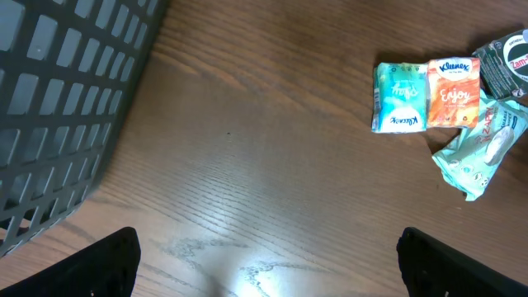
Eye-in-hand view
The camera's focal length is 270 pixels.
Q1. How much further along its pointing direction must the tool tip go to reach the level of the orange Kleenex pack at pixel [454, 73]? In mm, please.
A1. about 217 mm

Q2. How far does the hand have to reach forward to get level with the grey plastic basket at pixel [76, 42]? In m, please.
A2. about 0.126 m

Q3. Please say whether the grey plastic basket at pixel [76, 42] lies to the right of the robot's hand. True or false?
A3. false

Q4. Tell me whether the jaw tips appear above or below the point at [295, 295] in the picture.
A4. above

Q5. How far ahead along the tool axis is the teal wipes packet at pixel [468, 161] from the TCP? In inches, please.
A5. about 7.0 in

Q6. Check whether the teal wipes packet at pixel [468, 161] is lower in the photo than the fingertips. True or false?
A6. false

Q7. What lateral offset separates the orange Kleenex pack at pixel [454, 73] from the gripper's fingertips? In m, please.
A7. right: 0.199 m

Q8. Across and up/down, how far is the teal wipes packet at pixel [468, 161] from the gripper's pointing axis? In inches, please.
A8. right: 8.5 in; down: 2.5 in

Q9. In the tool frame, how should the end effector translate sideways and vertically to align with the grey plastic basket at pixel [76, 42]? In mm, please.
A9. left: 131 mm; up: 58 mm

